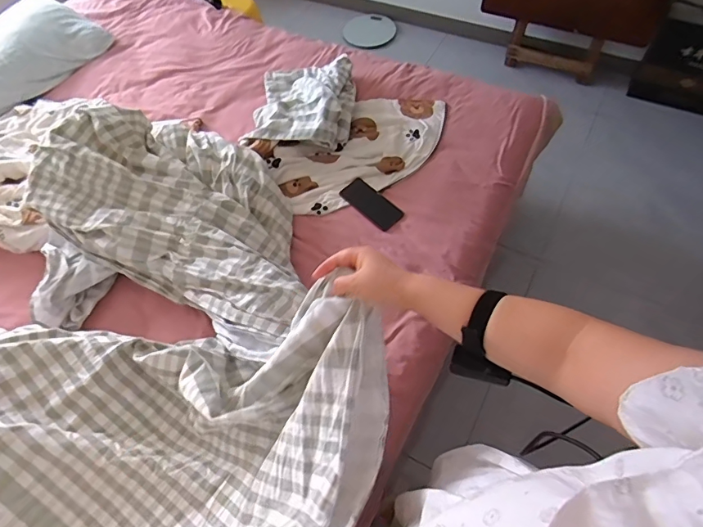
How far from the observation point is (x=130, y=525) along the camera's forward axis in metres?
0.725

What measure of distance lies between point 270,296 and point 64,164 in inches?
23.40

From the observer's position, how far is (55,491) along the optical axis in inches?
28.56

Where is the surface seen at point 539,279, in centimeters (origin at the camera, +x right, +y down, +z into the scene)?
(67.7, 5.7, 164.7)

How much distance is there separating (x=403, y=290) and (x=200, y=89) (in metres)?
1.239

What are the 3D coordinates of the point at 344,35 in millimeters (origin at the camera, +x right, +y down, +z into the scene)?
(-38, -1304, 2615)

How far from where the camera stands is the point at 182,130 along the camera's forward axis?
1.185 m

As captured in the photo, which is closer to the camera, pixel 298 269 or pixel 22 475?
pixel 22 475

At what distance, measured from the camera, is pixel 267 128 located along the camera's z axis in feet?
3.933

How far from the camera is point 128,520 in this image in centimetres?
73.0

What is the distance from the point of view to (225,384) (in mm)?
842

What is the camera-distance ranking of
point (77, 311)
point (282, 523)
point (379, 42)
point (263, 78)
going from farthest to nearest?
point (379, 42) → point (263, 78) → point (77, 311) → point (282, 523)

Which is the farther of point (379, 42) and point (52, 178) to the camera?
point (379, 42)

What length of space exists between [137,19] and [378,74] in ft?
3.273

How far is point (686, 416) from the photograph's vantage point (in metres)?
0.244

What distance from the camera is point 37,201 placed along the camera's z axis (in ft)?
3.403

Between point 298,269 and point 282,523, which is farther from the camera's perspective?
point 298,269

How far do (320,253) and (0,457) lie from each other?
0.679 meters

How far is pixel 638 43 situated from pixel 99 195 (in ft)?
7.061

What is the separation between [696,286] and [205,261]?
5.271 feet

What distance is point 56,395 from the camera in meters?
0.796

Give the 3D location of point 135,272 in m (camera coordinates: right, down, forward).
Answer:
(-0.484, 0.021, 1.023)

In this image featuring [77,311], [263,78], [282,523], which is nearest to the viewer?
[282,523]
